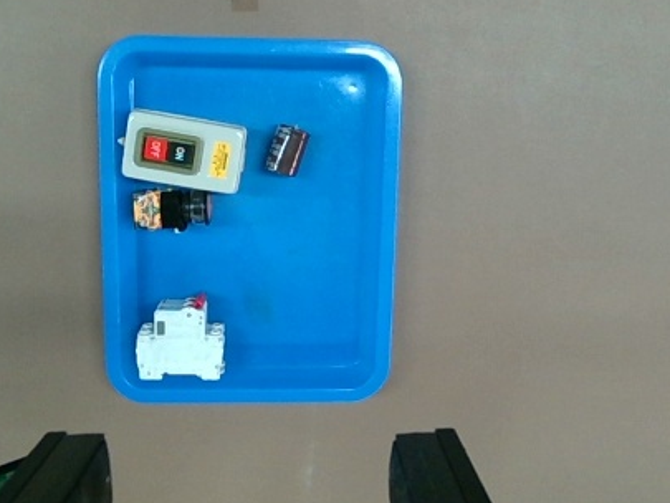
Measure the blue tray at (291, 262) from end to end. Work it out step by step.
Real size ≈ 32.9 cm
Endpoints: (249, 38), (249, 401)
Size in pixels = 401 - 38 = 363 px
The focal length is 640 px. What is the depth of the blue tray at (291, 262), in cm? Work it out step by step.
Depth = focal length · real size / size in pixels = 640 · 32.9 / 363 = 58.0 cm
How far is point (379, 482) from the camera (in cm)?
65.9
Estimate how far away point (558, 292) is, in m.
0.63
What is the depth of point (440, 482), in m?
0.17
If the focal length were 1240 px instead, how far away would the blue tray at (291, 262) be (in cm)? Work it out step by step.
Depth = focal length · real size / size in pixels = 1240 · 32.9 / 363 = 112.4 cm
